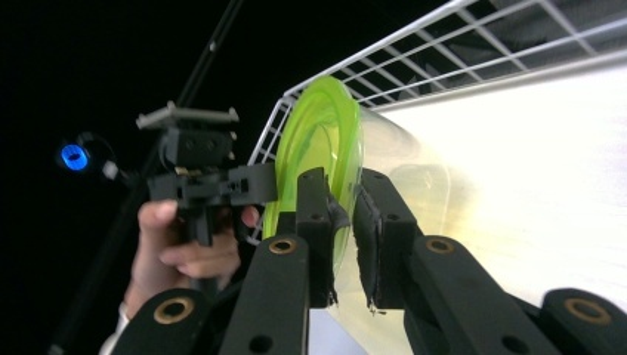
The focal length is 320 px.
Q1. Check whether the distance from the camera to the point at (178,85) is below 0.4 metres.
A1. No

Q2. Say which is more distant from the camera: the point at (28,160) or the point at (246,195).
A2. The point at (28,160)

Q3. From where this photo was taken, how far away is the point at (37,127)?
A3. Approx. 0.841 metres

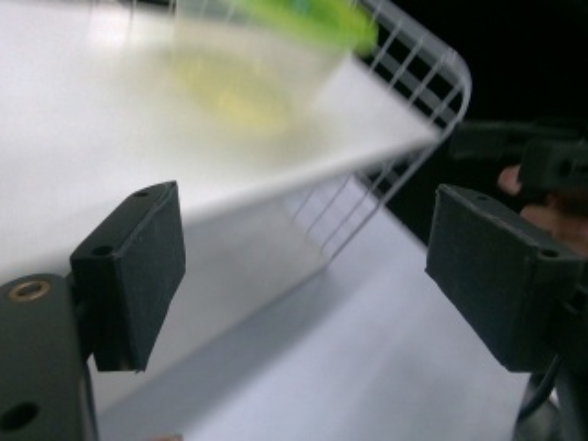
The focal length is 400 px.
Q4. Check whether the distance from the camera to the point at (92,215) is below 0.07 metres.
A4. No

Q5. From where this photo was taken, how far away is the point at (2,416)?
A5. Approx. 0.045 metres

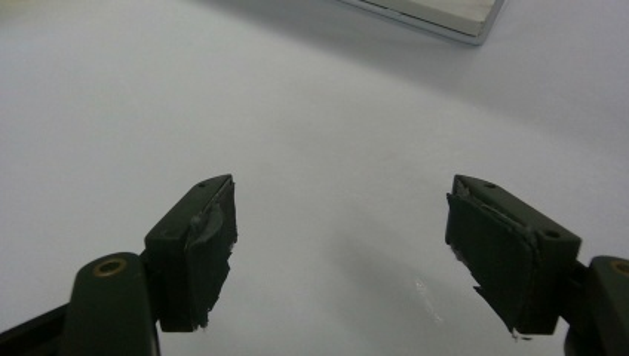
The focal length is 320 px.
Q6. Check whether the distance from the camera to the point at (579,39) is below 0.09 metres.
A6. No

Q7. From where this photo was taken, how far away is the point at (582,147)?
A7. Approx. 0.163 metres

